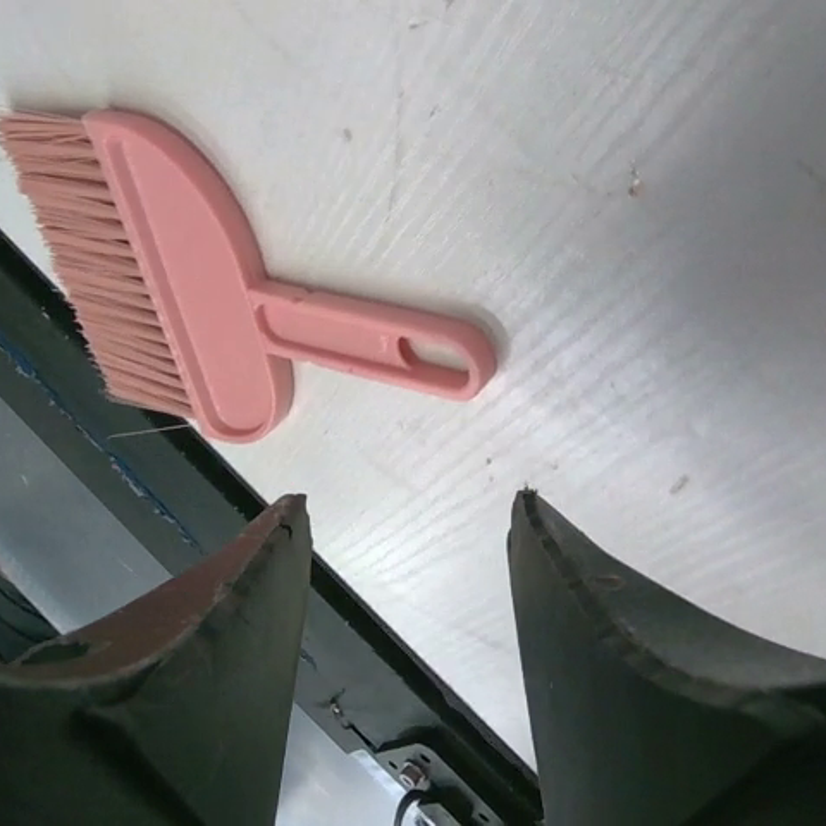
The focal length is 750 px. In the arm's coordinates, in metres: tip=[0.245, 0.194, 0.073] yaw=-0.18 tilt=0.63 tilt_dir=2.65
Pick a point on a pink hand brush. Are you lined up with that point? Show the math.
Pink hand brush: at (193, 326)
Where the gripper would land if lowered straight down: (540, 371)
Error right in the image ≈ -0.128 m
Error up in the image ≈ -0.030 m, after correcting for the viewing angle (in raw pixels, the point is above the landing spot)
Image right, in the arm's axes = (cos(yaw), sin(yaw)) = (cos(-0.18), sin(-0.18)) = (0.984, -0.179)
Image up, in the arm's axes = (-sin(yaw), cos(yaw)) = (0.179, 0.984)
Move = error right * image right + error up * image up = -0.128 * (0.984, -0.179) + (-0.030) * (0.179, 0.984) = (-0.131, -0.007) m
Target = tip + move = (0.245, 0.194) + (-0.131, -0.007) = (0.114, 0.187) m
Length of the move = sqrt((-0.131)^2 + (-0.007)^2) = 0.131 m
Lined up (within 0.02 m)? 0.131 >= 0.02, so no
